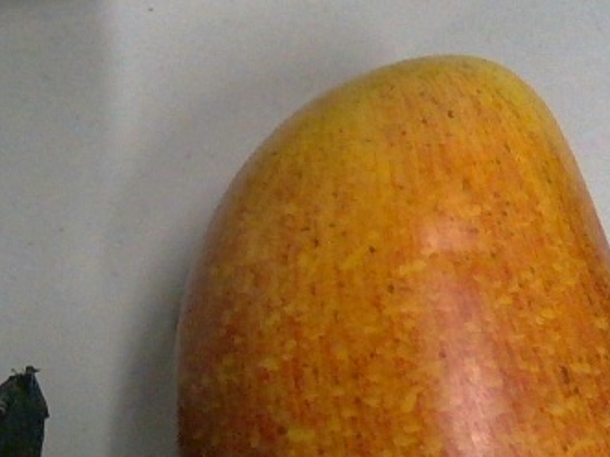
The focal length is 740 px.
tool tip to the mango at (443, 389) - 4 cm
